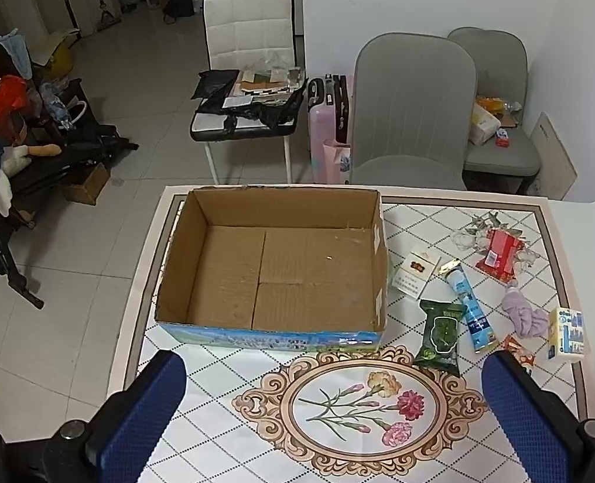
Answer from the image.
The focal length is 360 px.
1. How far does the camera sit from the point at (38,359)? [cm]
129.1
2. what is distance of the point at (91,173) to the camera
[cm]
172.1
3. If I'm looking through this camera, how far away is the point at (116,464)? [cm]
6.8
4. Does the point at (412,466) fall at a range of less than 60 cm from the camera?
Yes.
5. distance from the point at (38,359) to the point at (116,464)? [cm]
176.5
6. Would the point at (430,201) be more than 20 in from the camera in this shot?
Yes.
